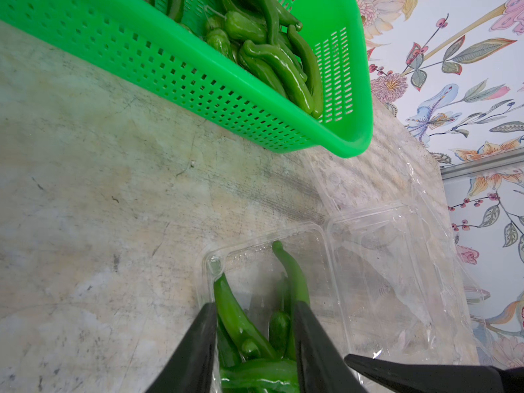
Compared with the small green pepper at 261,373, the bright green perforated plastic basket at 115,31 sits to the left in the photo.
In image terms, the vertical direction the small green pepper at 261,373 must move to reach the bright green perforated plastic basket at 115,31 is up.
